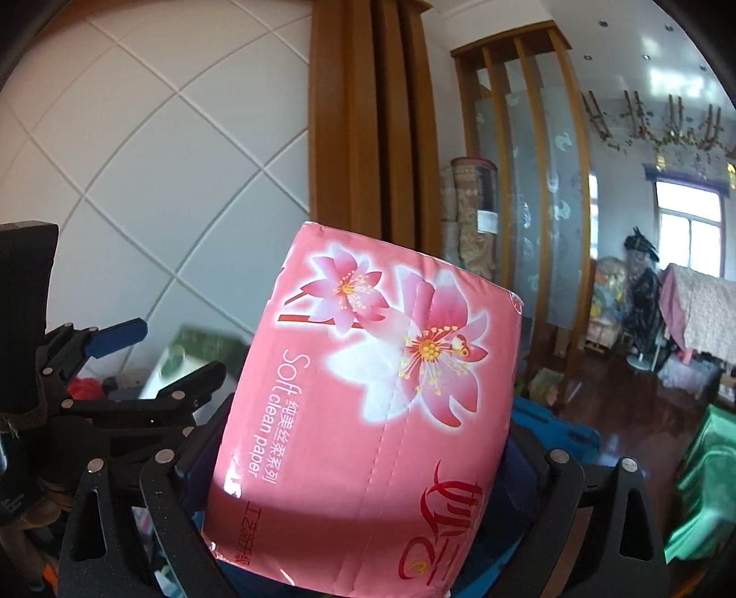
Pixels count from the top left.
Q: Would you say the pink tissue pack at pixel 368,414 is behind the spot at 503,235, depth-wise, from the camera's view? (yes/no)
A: no
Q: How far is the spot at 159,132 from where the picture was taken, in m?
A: Close to 0.538 metres.
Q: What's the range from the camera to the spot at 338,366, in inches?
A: Around 3.3 inches.
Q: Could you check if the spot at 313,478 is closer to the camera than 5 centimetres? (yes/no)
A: no
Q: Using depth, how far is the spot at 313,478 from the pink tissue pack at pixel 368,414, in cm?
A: Looks like 2.5 centimetres.
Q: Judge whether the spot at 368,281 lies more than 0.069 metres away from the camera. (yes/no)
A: yes
